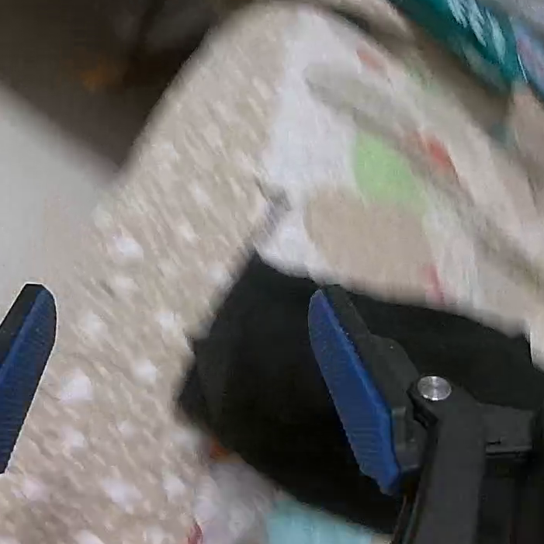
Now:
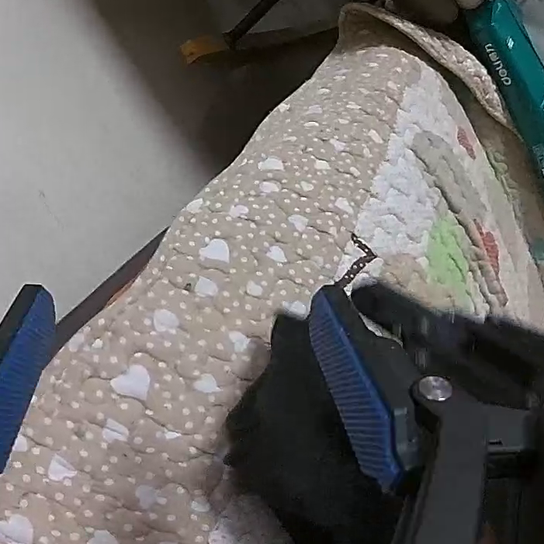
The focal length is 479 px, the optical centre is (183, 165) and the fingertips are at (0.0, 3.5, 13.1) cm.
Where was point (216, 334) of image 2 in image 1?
[141, 319]
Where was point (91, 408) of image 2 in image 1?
[46, 424]
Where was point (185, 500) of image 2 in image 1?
[156, 483]
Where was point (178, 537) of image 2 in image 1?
[160, 522]
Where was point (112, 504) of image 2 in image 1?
[87, 507]
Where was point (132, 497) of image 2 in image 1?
[103, 494]
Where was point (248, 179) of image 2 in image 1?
[144, 170]
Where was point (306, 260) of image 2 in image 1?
[216, 225]
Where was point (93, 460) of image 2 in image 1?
[59, 470]
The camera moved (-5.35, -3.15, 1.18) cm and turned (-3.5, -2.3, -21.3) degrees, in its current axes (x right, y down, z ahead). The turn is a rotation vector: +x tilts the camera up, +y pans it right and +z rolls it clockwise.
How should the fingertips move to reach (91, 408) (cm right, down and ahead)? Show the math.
Match in image 1: (46, 424)
Lens distortion: too large to triangulate
Depth by eye ~ 19.6 cm
Right of the camera ~ -4.2 cm
Down from the camera ~ 11.1 cm
From the fingertips = (right, down, depth) - fingertips = (-4.2, 11.1, 19.6) - (0.0, 3.5, 13.1) = (-4.2, 7.6, 6.5) cm
Is that point where the fingertips would close? no
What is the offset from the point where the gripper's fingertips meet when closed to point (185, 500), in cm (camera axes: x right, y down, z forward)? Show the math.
Match in image 1: (156, 483)
Lens distortion: too large to triangulate
Depth by eye ~ 17.3 cm
Right of the camera ~ 0.1 cm
Down from the camera ~ 14.7 cm
From the fingertips = (right, down, depth) - fingertips = (0.1, 14.7, 17.3) - (0.0, 3.5, 13.1) = (0.1, 11.2, 4.2) cm
Is that point where the fingertips would close? no
